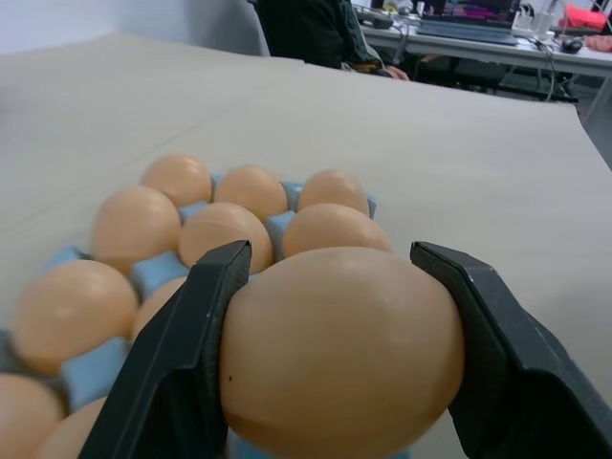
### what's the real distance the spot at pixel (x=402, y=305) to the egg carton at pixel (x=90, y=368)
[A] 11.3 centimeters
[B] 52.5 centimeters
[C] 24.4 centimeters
[A] 11.3 centimeters

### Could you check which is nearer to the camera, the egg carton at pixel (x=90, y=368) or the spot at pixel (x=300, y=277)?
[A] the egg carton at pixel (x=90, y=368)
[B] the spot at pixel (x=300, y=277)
[B] the spot at pixel (x=300, y=277)

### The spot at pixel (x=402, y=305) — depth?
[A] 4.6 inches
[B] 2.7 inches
[B] 2.7 inches

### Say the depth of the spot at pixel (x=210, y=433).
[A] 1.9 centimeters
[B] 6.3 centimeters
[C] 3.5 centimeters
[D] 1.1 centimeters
[B] 6.3 centimeters

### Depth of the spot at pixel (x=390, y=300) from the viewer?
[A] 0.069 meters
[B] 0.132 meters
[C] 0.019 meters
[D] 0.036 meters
[A] 0.069 meters

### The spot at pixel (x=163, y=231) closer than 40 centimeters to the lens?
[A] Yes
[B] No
[A] Yes

